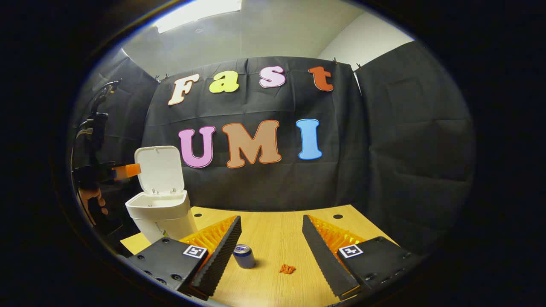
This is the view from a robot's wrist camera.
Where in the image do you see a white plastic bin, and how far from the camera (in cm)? x=159, y=213, 25.5 centimeters
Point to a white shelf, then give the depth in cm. Can't see any white shelf.
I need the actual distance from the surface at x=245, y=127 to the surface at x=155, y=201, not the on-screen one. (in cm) Around 71.9 centimeters.
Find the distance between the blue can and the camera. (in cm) Around 33.0 centimeters.
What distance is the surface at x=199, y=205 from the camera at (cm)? Around 92.9 centimeters.
